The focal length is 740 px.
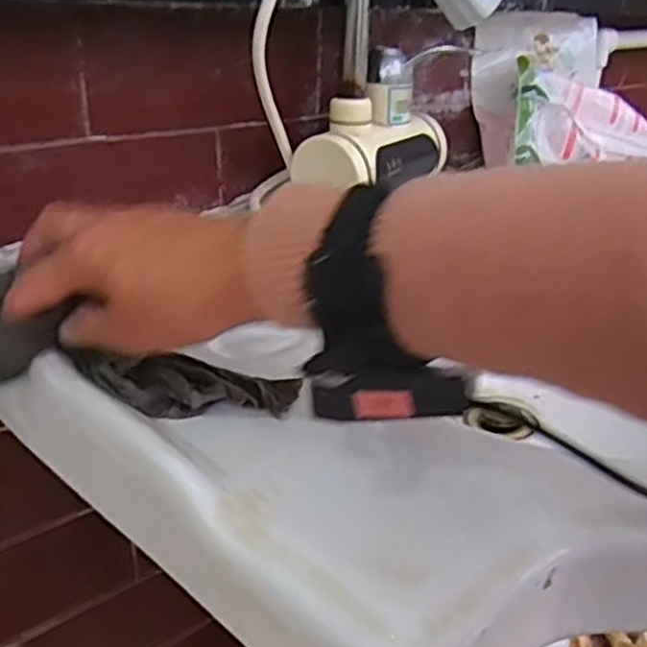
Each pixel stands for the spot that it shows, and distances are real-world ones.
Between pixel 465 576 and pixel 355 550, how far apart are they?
0.142ft

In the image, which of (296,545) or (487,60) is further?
(487,60)

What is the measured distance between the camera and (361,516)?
30.2 centimetres

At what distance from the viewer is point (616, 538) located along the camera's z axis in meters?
0.309

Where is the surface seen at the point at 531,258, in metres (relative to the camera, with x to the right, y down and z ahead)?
(0.065, -0.020, 0.227)

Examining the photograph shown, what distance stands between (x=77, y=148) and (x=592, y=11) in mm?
579

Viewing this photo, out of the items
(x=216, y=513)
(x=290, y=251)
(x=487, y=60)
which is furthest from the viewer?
(x=487, y=60)

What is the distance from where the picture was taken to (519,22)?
0.754 m

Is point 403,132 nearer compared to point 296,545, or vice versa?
point 296,545

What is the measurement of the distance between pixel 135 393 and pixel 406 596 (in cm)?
18.2

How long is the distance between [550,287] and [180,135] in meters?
0.399

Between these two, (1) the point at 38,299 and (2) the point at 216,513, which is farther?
(1) the point at 38,299

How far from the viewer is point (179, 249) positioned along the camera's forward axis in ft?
1.076

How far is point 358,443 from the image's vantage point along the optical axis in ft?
1.144

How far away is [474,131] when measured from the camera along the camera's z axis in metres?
0.771

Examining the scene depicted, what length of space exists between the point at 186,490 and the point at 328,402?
0.072 m

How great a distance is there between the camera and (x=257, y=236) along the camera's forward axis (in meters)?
0.297

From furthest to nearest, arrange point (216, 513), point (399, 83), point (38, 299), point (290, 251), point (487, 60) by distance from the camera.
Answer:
1. point (487, 60)
2. point (399, 83)
3. point (38, 299)
4. point (216, 513)
5. point (290, 251)

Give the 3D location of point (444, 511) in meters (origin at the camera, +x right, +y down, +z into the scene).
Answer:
(0.050, 0.077, 0.300)

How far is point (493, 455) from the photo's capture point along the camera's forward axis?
0.329 m

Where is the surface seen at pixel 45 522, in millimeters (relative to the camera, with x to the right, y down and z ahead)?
(-212, 153, 591)

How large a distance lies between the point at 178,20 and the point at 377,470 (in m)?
0.364

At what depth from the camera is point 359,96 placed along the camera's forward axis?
56.2cm
